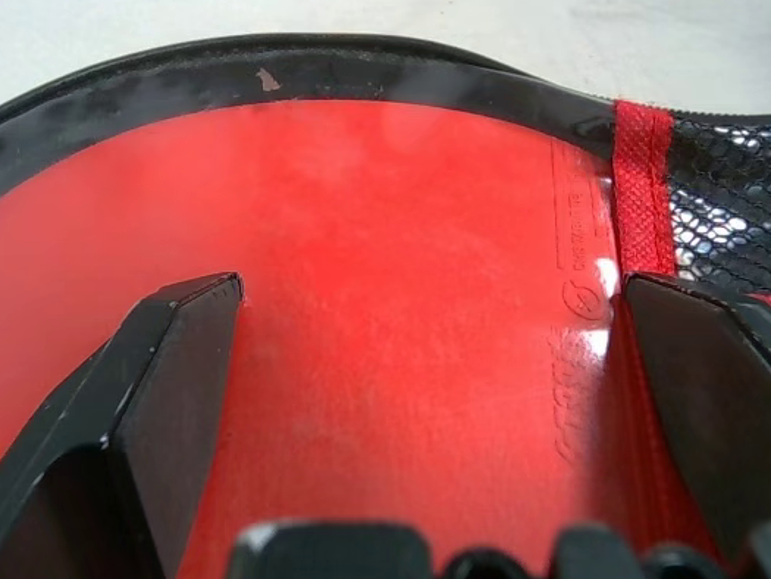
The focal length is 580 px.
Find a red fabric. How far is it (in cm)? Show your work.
Pixel: (642, 127)
Edges: (616, 188), (666, 187)
Size in the image = sqrt((666 - 616)^2 + (188 - 187)^2) = 50 px
Actual size ≈ 1.0 cm
Distance = focal length * actual size / size in the image = 580 * 1.0 / 50 = 11.6 cm
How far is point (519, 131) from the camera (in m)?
0.13
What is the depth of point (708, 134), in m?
0.12
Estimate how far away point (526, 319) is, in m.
0.11
